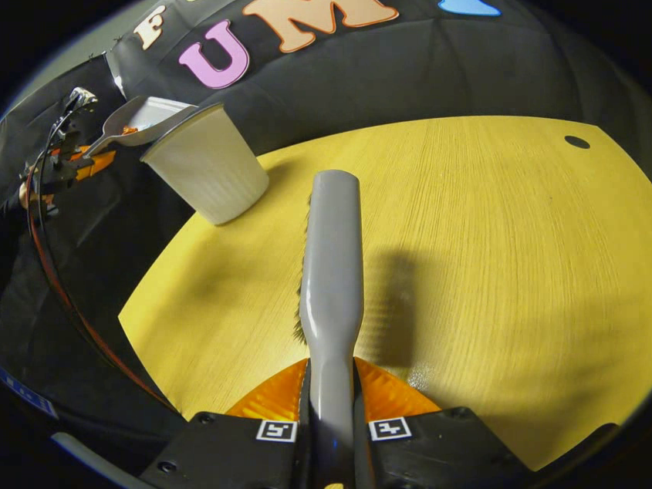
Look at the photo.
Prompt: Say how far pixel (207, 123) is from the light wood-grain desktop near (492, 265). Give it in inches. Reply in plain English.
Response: The 3D distance between pixel (207, 123) and the light wood-grain desktop near (492, 265) comes to 16.0 inches.

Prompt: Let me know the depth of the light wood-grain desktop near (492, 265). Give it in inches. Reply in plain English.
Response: The distance from the camera to the light wood-grain desktop near (492, 265) comes out to 6.5 inches.

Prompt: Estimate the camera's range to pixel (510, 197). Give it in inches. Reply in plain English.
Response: Seen from the camera, pixel (510, 197) lies at a depth of 8.0 inches.

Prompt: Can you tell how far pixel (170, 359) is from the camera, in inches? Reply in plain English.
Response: From the viewpoint of this photo, pixel (170, 359) is 9.3 inches away.

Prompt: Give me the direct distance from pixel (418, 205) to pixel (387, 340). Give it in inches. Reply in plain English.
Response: Going straight from pixel (418, 205) to pixel (387, 340) covers 6.4 inches.

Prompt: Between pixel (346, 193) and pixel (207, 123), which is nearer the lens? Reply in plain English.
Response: Between pixel (346, 193) and pixel (207, 123), the nearer to the camera turns out to be pixel (346, 193).

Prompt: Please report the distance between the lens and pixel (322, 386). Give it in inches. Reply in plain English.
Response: From where the picture was taken, pixel (322, 386) is about 3.6 inches away.

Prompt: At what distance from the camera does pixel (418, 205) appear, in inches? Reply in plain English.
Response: The depth of pixel (418, 205) is 9.9 inches.

